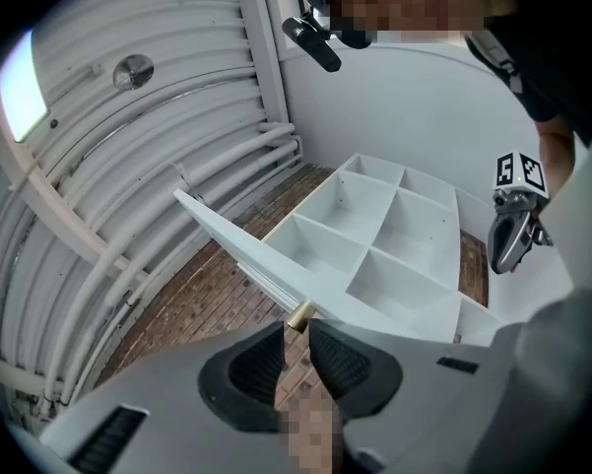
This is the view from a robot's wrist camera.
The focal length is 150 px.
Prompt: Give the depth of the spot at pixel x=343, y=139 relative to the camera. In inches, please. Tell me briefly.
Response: The distance between the lens and the spot at pixel x=343, y=139 is 45.7in.

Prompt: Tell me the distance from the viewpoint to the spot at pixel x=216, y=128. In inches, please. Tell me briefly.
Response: The distance from the camera to the spot at pixel x=216, y=128 is 38.6in.

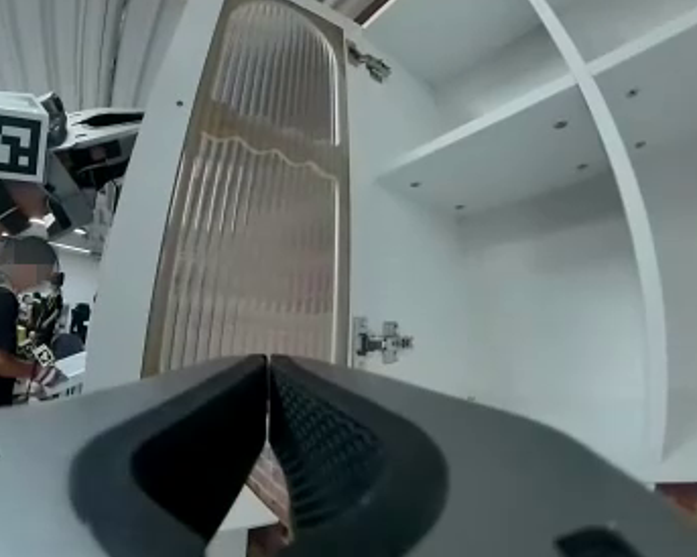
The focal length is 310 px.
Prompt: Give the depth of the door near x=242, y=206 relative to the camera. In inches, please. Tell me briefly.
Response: The distance between the lens and the door near x=242, y=206 is 11.2in.

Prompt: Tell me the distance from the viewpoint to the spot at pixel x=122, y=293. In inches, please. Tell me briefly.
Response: The distance from the camera to the spot at pixel x=122, y=293 is 8.1in.

